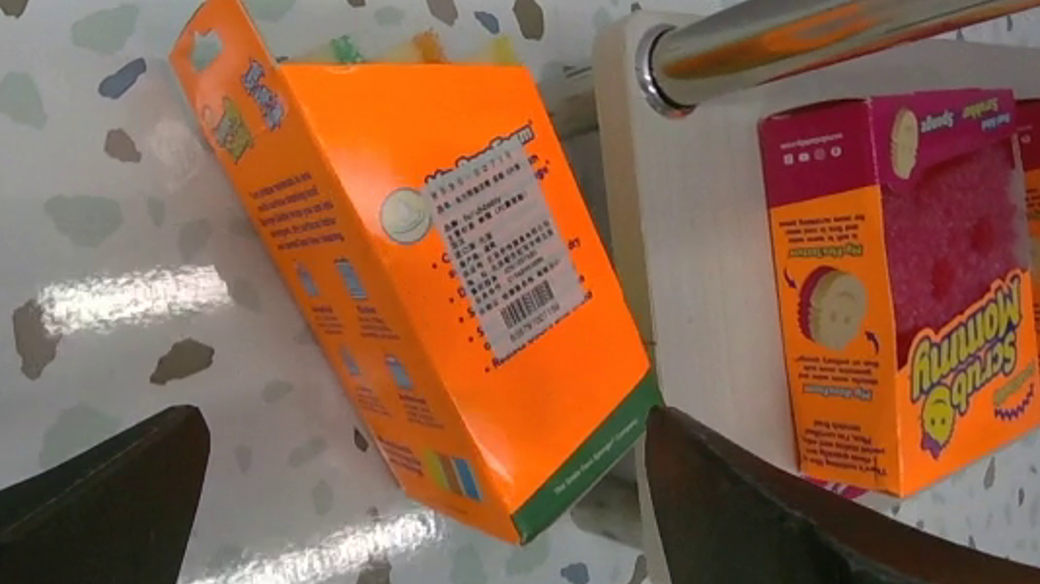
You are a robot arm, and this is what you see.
How far off is the white barcode label near 493,215 from whoever took this picture? Give it in centimeters. Answer in JSON. Answer: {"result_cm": 19.8}
What distance separates the white barcode label near 493,215 from the orange pack near 409,195? Give it in centimeters. Answer in JSON. Answer: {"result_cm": 2.5}
Give the true size of the white barcode label near 493,215 along its longest axis. Give it in centimeters. Answer in JSON. Answer: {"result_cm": 5.0}
